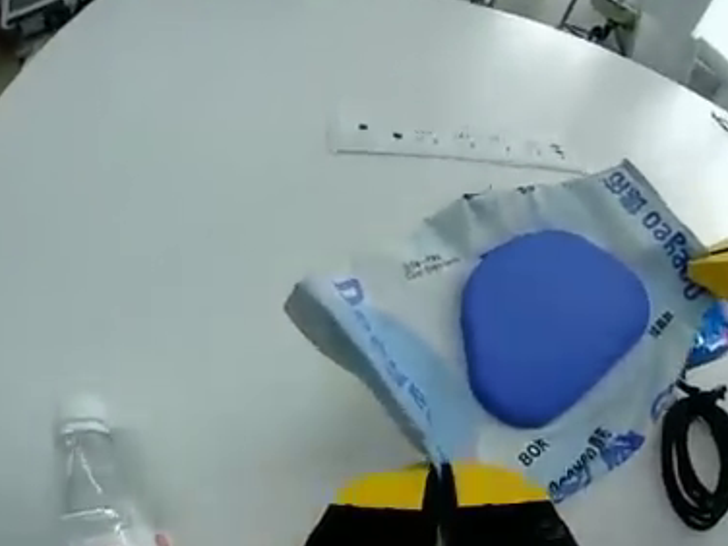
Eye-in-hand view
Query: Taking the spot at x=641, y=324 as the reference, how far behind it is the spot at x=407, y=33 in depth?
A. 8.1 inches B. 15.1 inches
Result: B
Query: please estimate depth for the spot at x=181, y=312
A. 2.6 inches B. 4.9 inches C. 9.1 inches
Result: C
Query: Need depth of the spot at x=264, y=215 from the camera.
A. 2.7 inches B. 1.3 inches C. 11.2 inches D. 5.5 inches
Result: C
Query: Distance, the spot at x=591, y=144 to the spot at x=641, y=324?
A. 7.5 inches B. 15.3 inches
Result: B
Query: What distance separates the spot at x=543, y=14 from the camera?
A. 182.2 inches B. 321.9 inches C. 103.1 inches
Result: C
